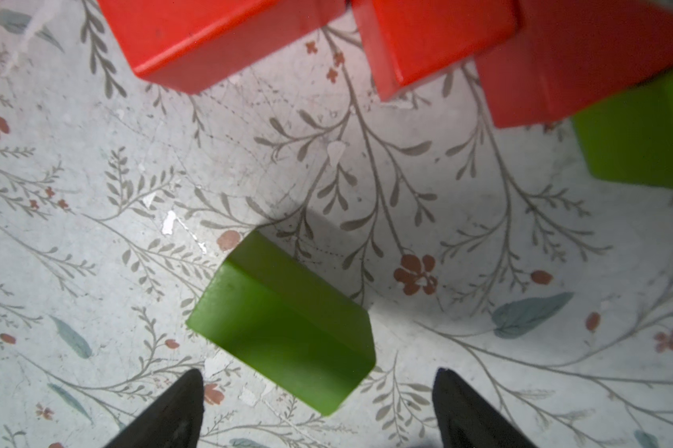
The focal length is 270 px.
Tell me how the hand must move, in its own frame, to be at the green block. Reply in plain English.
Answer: Travel 1.4 centimetres left, 2.3 centimetres up and 0.3 centimetres forward.
